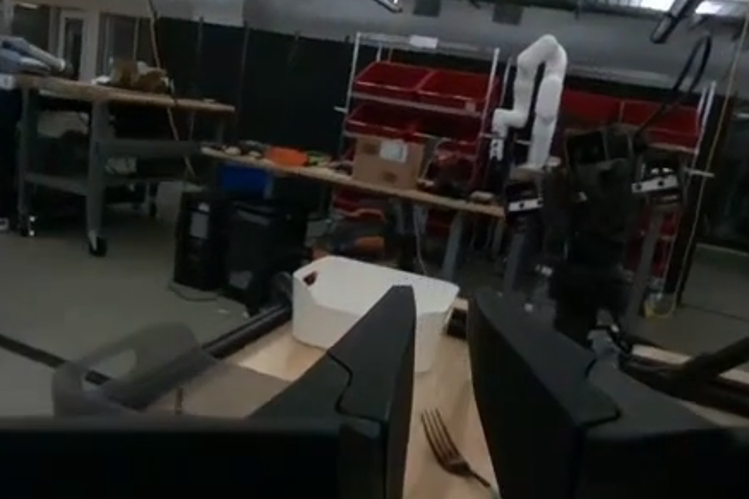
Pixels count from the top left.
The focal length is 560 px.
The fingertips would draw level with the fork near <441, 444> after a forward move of 317 mm.
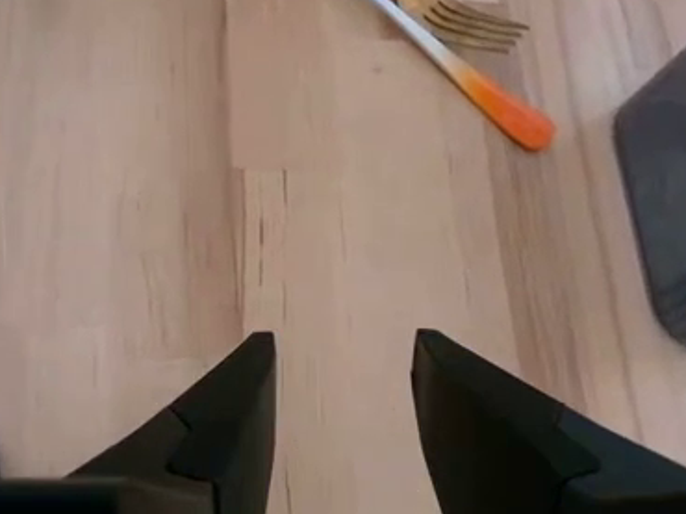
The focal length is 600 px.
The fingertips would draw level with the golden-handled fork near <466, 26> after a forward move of 204 mm.
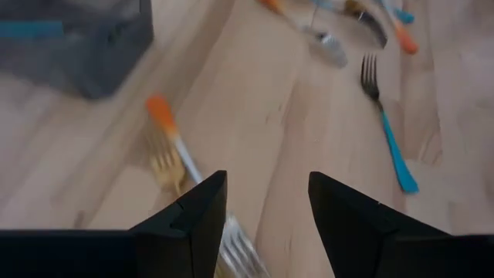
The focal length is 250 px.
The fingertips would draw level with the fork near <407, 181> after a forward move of 135 mm.
